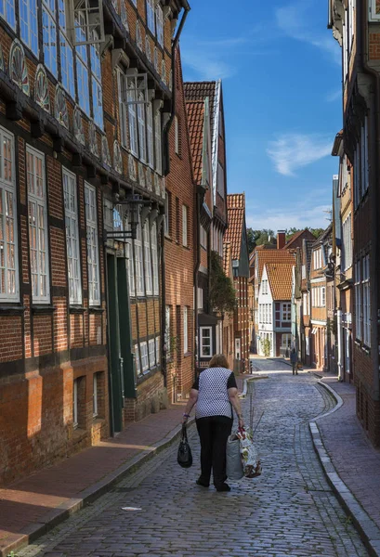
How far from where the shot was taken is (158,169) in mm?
24250

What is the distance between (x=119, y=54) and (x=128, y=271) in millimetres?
4425

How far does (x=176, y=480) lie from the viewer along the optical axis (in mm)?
12180

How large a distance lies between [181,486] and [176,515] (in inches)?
86.8

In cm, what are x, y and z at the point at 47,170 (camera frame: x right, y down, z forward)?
(-190, -144, 1266)

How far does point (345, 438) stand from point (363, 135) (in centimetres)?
583

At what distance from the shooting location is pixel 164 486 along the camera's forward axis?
11.6 m

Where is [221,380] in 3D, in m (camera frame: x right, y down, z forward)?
(0.37, 1.18, 11.05)

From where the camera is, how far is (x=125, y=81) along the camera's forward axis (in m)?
19.6

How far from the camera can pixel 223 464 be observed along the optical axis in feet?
36.0

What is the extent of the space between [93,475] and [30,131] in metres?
4.33

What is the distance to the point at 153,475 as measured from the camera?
12711 mm

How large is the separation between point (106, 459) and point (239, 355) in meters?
42.9

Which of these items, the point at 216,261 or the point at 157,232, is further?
the point at 216,261

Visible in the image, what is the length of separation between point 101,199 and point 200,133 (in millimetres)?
19076

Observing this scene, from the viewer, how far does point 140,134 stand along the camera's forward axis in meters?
21.7

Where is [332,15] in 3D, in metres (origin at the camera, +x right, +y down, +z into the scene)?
(3.51, -6.50, 23.41)

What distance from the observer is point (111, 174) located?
17.1 meters

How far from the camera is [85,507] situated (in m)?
10.0

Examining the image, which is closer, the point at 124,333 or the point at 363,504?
the point at 363,504

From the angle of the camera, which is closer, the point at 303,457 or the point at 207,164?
the point at 303,457

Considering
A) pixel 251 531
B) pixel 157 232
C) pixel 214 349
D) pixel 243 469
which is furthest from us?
pixel 214 349

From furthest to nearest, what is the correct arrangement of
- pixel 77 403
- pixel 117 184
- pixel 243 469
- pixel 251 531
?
pixel 117 184, pixel 77 403, pixel 243 469, pixel 251 531
